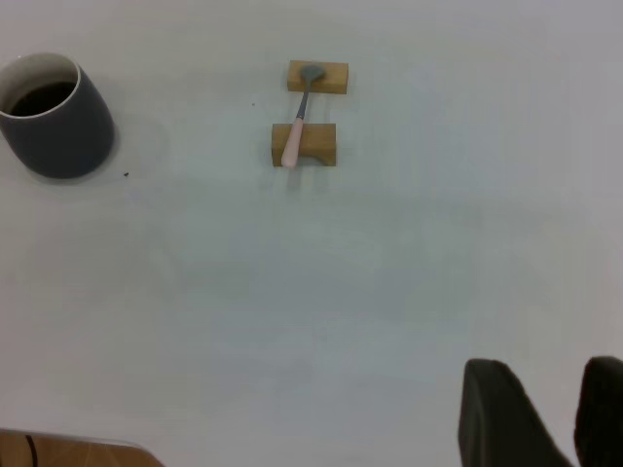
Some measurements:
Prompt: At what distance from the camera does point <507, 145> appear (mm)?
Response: 585

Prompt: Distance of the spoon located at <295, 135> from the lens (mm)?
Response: 541

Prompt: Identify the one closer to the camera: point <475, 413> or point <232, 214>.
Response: point <475, 413>

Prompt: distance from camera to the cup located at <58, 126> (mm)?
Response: 513

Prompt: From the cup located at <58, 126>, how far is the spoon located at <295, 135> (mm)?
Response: 204

